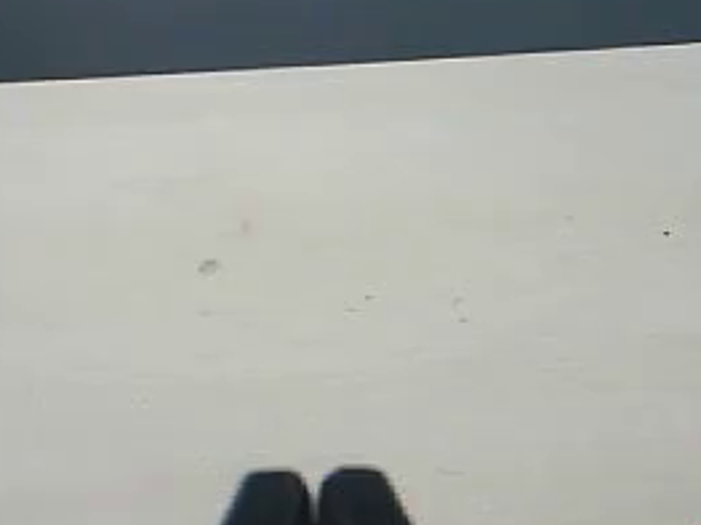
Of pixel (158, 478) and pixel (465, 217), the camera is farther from pixel (465, 217).
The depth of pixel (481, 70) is 70.7cm.
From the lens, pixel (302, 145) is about 63.8cm away.
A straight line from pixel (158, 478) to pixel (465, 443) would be 10.2cm long.
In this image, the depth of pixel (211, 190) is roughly 60.0cm.
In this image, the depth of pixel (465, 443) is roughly 44.1cm.
